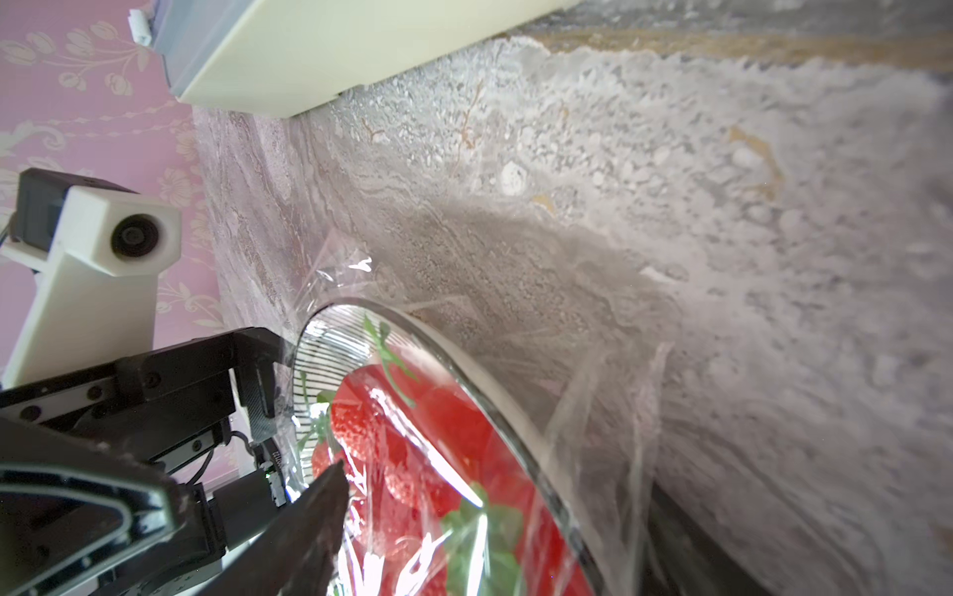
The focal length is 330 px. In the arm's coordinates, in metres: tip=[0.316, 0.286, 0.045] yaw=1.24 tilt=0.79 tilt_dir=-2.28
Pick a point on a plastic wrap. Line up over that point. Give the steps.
Plastic wrap: at (531, 381)
Going straight down, the gripper lands at: (545, 429)
Error right in the image ≈ -0.006 m
Error up in the image ≈ 0.016 m
Image right, in the arm's axes = (cos(yaw), sin(yaw)) = (cos(1.24), sin(1.24)) = (0.325, 0.946)
Image up, in the arm's axes = (-sin(yaw), cos(yaw)) = (-0.946, 0.325)
Move = error right × image right + error up × image up = -0.006 × (0.325, 0.946) + 0.016 × (-0.946, 0.325) = (-0.017, 0.000) m
Goal = tip + move = (0.316, 0.286) + (-0.017, 0.000) = (0.299, 0.286) m
Distance to move = √((-0.017)² + 0.000²) = 0.017 m
Lined up to begin with (within 0.02 m)? 0.017 < 0.02, so yes
